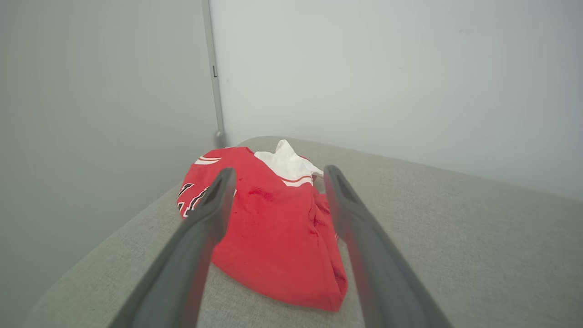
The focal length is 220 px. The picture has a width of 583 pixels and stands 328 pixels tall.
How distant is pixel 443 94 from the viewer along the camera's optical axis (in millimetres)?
524

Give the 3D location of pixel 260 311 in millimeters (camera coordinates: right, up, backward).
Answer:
(-26, -143, -201)

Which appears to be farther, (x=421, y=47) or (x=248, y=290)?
(x=421, y=47)

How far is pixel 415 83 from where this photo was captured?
539 millimetres

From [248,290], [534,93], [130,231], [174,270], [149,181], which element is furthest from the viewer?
[149,181]

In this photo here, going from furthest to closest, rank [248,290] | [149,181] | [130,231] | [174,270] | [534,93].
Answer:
[149,181] > [534,93] > [130,231] > [248,290] > [174,270]

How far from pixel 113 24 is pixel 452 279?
27.74 inches

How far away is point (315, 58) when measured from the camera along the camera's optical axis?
2.003 ft

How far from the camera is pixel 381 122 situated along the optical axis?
24.07 inches

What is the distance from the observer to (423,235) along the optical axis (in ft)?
0.881

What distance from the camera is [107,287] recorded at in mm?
223

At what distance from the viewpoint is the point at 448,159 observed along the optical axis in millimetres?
579

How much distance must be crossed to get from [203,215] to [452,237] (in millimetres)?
310

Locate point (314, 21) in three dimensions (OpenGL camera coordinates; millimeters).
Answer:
(64, 354, -571)

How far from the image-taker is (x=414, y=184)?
0.366 meters

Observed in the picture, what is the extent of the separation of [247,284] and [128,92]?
1.711 ft

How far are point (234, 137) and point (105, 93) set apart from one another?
1.450ft

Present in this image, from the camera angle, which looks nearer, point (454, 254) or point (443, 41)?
point (454, 254)

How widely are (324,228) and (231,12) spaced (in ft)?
2.239

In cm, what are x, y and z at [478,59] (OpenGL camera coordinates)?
(42.0, 21.5, -47.0)

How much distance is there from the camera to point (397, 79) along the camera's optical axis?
0.551m

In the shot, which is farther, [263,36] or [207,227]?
[263,36]

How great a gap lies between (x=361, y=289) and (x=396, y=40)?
60.1cm
